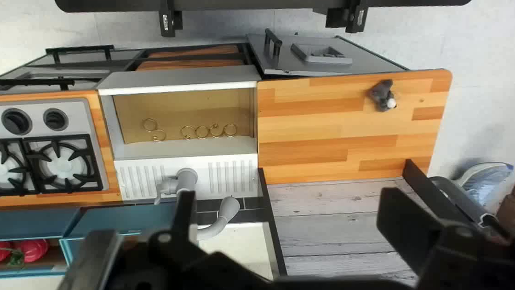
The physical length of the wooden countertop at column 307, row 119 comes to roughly 16.8in.
